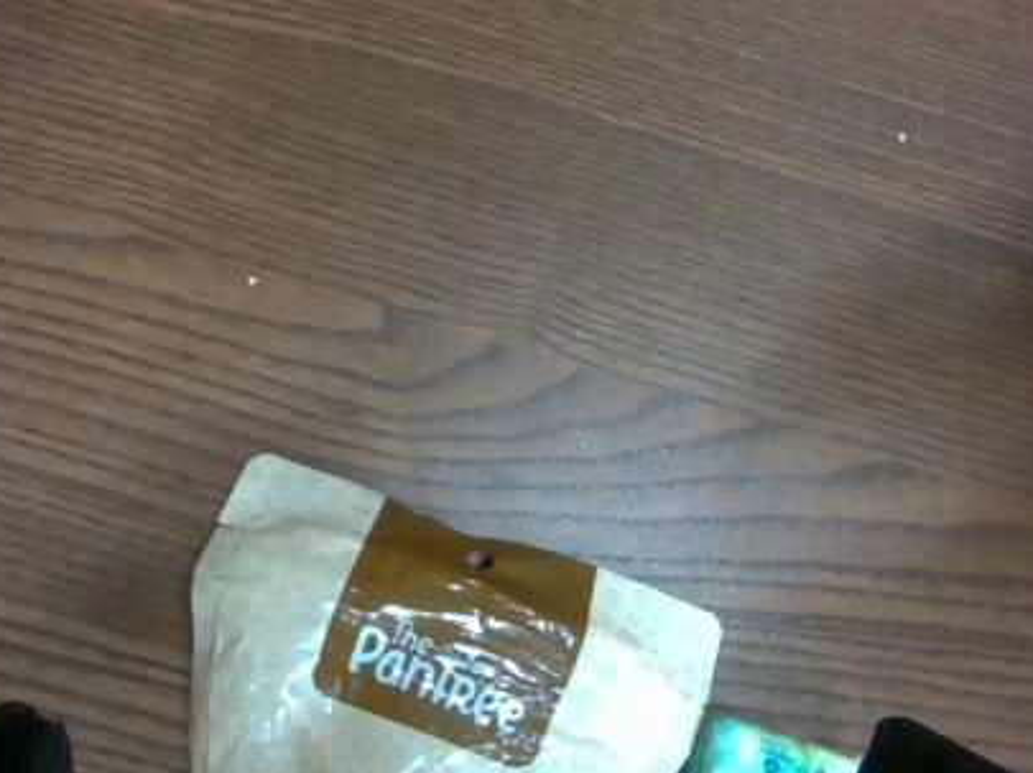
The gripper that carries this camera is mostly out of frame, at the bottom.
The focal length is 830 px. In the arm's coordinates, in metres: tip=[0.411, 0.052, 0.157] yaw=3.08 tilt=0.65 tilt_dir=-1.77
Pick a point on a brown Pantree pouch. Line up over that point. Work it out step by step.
Brown Pantree pouch: at (450, 684)
Going straight down, the gripper lands at: (401, 673)
Offset right in the picture: about 0.013 m
Offset up in the picture: about -0.003 m
Picture right, in the arm's axes = (cos(yaw), sin(yaw)) = (cos(3.08), sin(3.08)) = (-0.998, 0.062)
Picture up, in the arm's axes = (-sin(yaw), cos(yaw)) = (-0.062, -0.998)
Move = offset right * picture right + offset up * picture up = 0.013 * (-0.998, 0.062) + (-0.003) * (-0.062, -0.998) = (-0.013, 0.004) m
Target = tip + move = (0.411, 0.052) + (-0.013, 0.004) = (0.398, 0.056) m
Distance to move = sqrt((-0.013)^2 + 0.004^2) = 0.014 m
Lined up before moving (within 0.02 m)? 0.014 < 0.02, so yes
